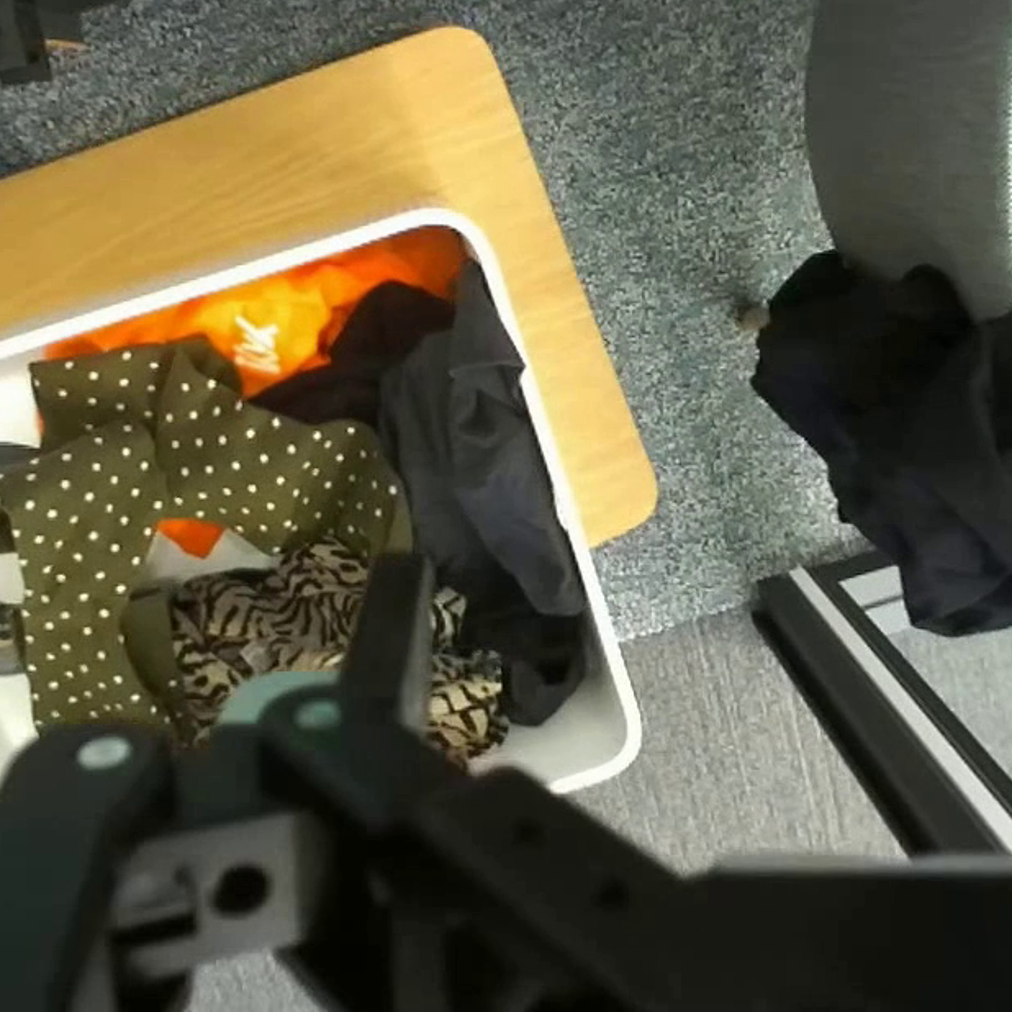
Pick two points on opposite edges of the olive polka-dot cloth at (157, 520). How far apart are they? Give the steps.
Real span: about 18.2 cm
Opposite edges: (23, 578), (371, 429)
Span in pixels = sqrt((371 - 23)^2 + (578 - 429)^2) = 379 px
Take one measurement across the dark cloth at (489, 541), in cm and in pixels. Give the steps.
Real span: about 20.4 cm
Opposite edges: (434, 333), (537, 720)
Span in pixels = sqrt((537 - 434)^2 + (720 - 333)^2) = 400 px
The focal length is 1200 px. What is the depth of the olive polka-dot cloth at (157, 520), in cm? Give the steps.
Distance = focal length * real span / span in pixels = 1200 * 18.2 / 379 = 57.6 cm
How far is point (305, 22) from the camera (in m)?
1.24
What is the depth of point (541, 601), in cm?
57.7
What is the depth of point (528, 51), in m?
1.27
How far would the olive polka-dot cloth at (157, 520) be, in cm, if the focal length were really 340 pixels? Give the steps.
Distance = focal length * real span / span in pixels = 340 * 18.2 / 379 = 16.3 cm
